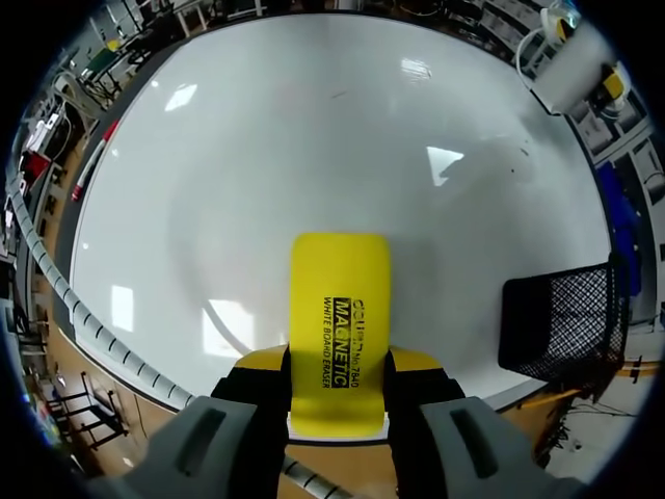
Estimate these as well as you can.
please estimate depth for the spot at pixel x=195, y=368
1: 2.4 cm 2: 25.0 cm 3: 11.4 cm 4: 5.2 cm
3
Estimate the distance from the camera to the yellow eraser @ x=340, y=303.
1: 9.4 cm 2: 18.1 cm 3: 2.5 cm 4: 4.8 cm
1
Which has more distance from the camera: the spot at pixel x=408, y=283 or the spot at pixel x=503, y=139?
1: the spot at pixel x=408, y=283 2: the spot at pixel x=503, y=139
2
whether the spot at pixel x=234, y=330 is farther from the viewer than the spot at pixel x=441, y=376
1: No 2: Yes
2
